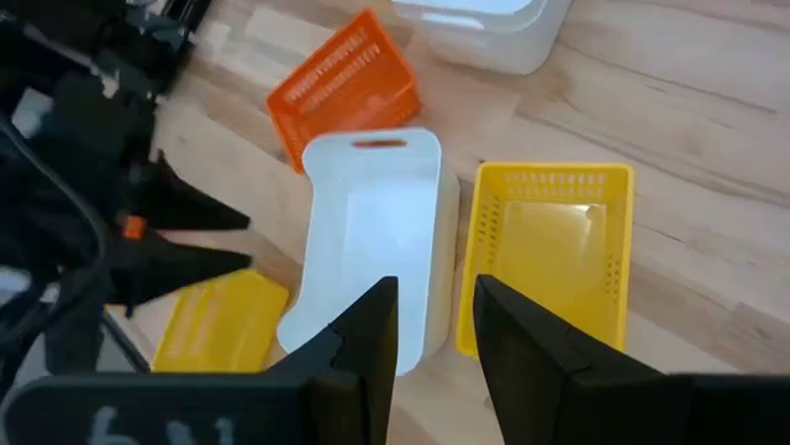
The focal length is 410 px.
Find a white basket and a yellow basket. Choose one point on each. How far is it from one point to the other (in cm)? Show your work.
White basket: pixel (385, 187), depth ≈ 43.2 cm
Yellow basket: pixel (552, 209), depth ≈ 35.7 cm
Difference in the image plane ≈ 15.2 cm
Depth difference = 43.2 - 35.7 = 7.5 cm
Straight-line distance = √(difference in the image plane² + depth difference²) = √(15.2² + 7.5²) = 16.9 cm
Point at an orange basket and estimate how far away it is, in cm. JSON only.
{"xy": [349, 92], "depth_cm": 46.8}
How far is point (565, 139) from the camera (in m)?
0.363
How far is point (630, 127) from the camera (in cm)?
34.2
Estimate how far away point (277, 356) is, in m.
0.452
